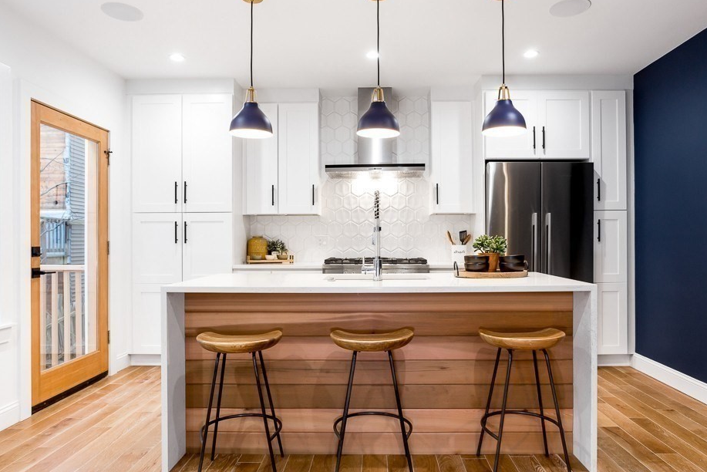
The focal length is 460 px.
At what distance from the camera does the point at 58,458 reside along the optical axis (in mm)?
2596

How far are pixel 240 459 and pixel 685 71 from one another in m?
4.29

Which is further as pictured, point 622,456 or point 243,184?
point 243,184

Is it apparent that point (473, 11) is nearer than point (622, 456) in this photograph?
No

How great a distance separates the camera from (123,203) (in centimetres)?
446

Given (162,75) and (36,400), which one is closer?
(36,400)

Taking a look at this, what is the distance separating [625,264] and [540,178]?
3.87ft

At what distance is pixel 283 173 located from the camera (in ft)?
15.6

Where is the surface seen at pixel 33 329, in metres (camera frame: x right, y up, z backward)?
(-2.23, -0.66, -3.30)

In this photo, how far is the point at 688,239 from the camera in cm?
354

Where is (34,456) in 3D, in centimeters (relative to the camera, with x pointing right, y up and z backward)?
(-177, -123, -262)

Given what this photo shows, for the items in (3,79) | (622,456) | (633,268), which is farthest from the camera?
(633,268)

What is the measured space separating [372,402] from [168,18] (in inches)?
116

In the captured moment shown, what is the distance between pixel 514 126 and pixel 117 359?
397cm

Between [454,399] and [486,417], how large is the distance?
192 millimetres

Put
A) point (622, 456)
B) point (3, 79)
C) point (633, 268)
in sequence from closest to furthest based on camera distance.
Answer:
1. point (622, 456)
2. point (3, 79)
3. point (633, 268)

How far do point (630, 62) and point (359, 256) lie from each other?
3130 millimetres

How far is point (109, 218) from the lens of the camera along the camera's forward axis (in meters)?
4.26

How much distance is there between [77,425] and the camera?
3.08 metres

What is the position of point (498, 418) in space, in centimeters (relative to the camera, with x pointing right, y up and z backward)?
(81, -101, -253)

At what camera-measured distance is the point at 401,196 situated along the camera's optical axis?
16.6 ft

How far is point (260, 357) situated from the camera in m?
2.41

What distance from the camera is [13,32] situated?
3218 mm
